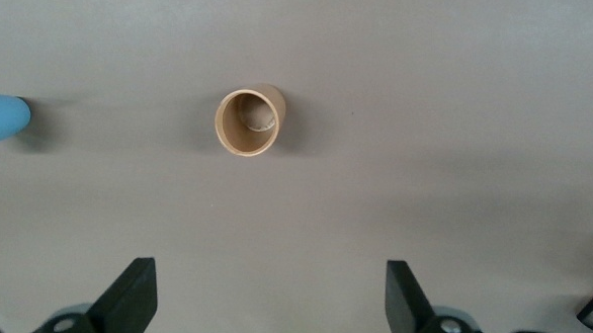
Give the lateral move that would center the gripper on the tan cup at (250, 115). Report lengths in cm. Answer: Laterally, the tan cup at (250, 115) lies away from the gripper tips by 6.1 centimetres left.
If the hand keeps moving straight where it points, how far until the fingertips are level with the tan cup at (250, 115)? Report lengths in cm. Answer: To be level with the tan cup at (250, 115), the gripper must still advance 43.2 centimetres.
